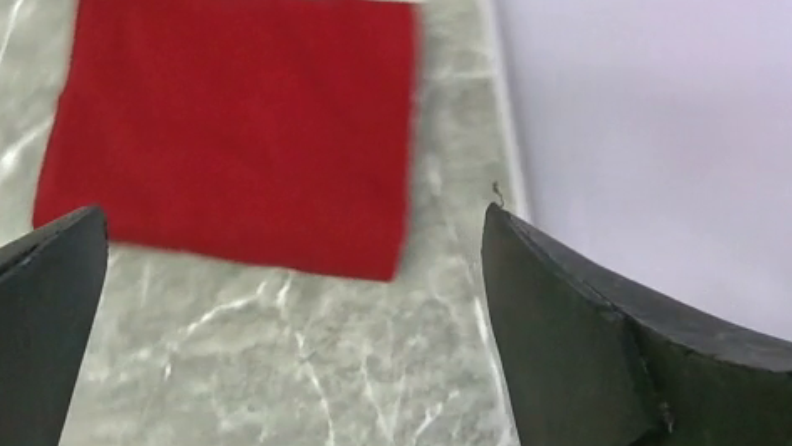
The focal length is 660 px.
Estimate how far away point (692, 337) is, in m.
0.076
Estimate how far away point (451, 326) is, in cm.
47.0
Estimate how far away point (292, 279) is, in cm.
46.6
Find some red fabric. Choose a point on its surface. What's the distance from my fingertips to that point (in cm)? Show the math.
Where the fingertips would meet: pixel (291, 224), depth ≈ 14.9 cm
Red fabric: pixel (231, 121), depth ≈ 46.3 cm
Ahead = object depth - fingertip depth = 46.3 - 14.9 = 31.4 cm
Right of the fingertips ≈ -5.3 cm
Down from the fingertips ≈ -3.3 cm
Straight-line distance = √(ahead² + right² + down²) = √(31.4² + (-5.3)² + (-3.3)²) = 32.0 cm
